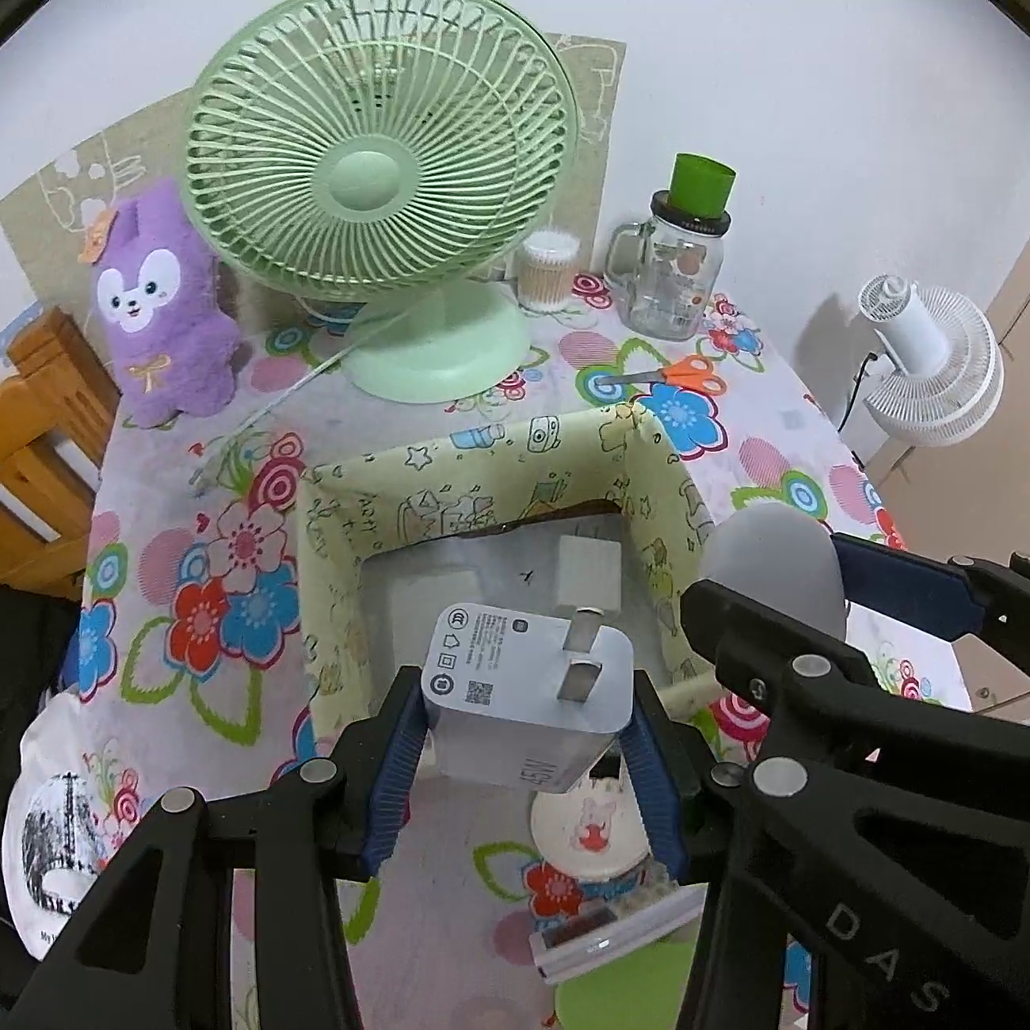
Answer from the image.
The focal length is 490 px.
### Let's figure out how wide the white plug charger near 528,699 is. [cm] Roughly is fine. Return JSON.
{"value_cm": 4}

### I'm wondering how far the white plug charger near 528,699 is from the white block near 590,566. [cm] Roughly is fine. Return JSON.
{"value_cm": 19}

